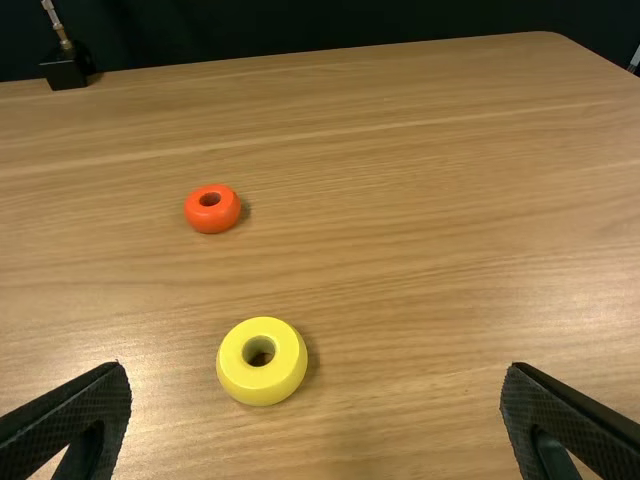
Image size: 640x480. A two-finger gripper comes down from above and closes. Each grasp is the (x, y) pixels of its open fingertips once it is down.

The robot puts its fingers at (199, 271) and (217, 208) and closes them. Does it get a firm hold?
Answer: No

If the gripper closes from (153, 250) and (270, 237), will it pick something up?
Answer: No

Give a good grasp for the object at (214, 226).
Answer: [[173, 225], [253, 204]]

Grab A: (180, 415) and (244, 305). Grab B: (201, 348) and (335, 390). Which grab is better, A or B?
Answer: B

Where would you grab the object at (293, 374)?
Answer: [[201, 389], [323, 349]]

